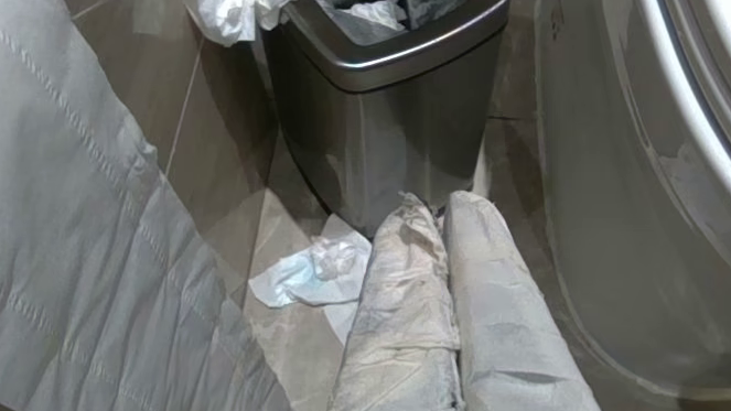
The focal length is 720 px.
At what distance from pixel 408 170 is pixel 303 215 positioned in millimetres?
180

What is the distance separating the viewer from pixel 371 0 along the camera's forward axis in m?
0.76

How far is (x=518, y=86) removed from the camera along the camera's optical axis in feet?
3.06

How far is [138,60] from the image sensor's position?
19.14 inches

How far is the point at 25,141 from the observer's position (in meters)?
0.18

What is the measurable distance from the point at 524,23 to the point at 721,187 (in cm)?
67.3

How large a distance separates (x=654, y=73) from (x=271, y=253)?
1.677 feet

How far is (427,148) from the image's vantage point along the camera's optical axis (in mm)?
685

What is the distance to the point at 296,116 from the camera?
69.5 cm

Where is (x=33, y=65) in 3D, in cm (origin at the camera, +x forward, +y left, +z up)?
(17.7, 8.1, 3.4)

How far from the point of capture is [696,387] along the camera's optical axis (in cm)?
65.1

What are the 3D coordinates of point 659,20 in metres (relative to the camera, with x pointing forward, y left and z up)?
(0.399, -0.163, 0.102)

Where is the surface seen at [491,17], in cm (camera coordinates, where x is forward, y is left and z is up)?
(58.4, -10.2, 15.1)

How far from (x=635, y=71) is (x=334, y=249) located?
17.16 inches

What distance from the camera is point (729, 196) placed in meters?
0.35

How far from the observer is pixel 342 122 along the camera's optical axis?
62.7 centimetres

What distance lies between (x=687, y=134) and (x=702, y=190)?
0.097 feet
